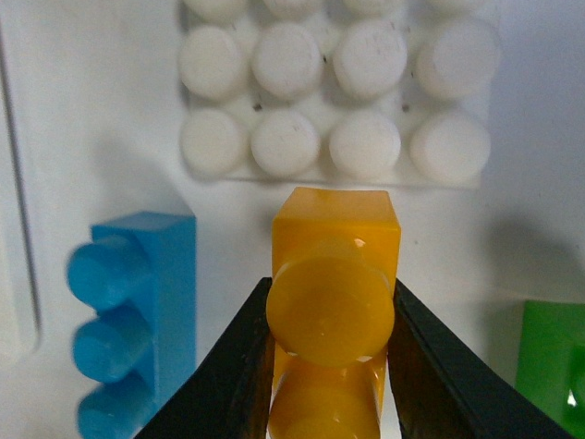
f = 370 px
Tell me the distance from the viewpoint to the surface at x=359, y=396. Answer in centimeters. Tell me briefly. The surface at x=359, y=396 is at a depth of 8.2 centimeters.
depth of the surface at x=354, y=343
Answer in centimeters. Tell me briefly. The surface at x=354, y=343 sits 7.4 centimeters from the camera.
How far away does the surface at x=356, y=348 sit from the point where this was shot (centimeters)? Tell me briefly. The surface at x=356, y=348 is at a depth of 7.4 centimeters.
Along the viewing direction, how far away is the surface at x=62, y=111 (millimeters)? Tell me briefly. The distance from the camera to the surface at x=62, y=111 is 205 millimeters.
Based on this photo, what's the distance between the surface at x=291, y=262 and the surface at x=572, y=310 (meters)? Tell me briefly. The straight-line distance between the surface at x=291, y=262 and the surface at x=572, y=310 is 0.143 meters.
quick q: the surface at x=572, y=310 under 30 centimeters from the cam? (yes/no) yes
